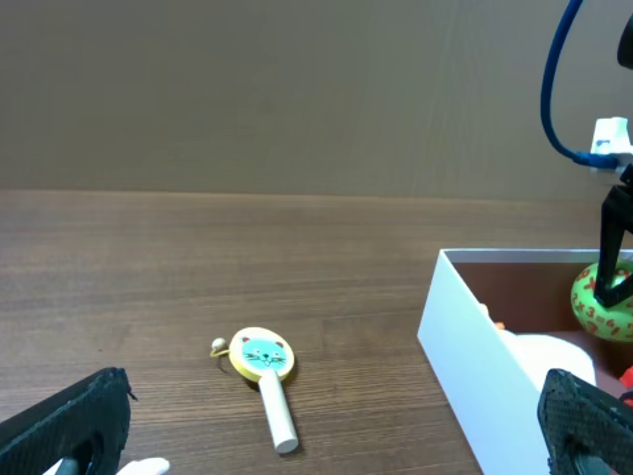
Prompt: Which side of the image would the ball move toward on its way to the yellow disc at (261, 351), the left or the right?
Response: Left

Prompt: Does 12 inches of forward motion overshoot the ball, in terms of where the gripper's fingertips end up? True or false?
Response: True

